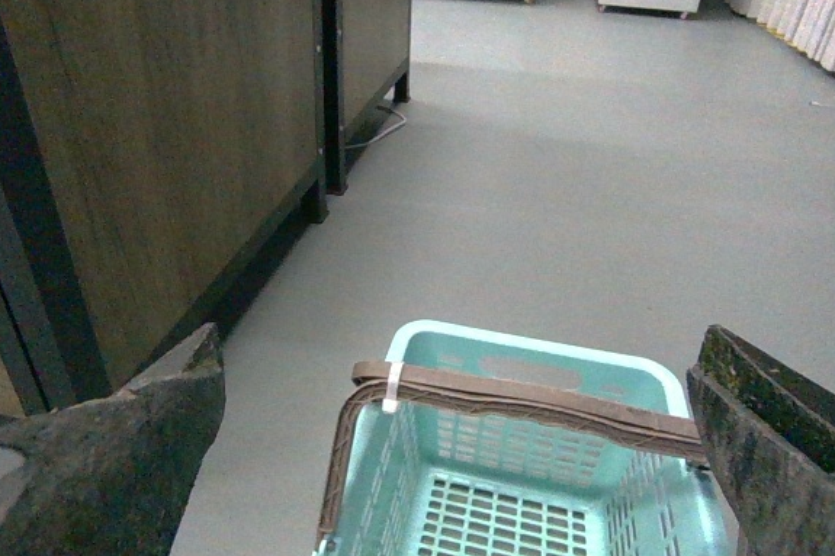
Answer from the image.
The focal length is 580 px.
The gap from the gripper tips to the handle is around 337 millimetres.
